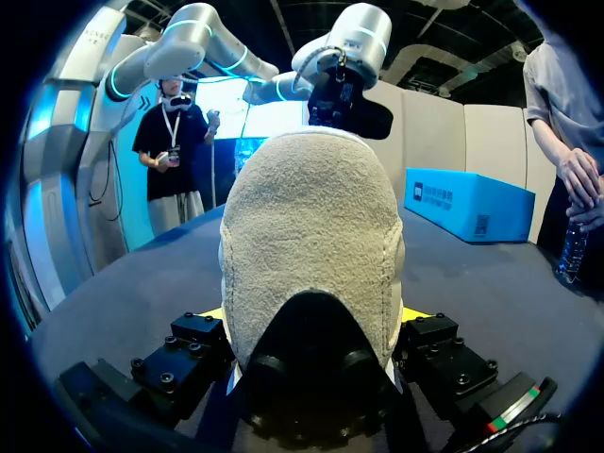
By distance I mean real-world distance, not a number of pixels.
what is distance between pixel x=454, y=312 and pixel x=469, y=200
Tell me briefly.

My estimate is 28.1cm.

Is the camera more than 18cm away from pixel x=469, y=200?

Yes.

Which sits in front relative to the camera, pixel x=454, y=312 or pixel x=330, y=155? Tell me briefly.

Pixel x=330, y=155, it seems.

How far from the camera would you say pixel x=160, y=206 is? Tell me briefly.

Maybe 85.0cm.

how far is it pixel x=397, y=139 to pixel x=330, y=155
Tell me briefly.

Close to 205.9cm.

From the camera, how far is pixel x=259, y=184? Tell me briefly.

Approximately 7.0cm.

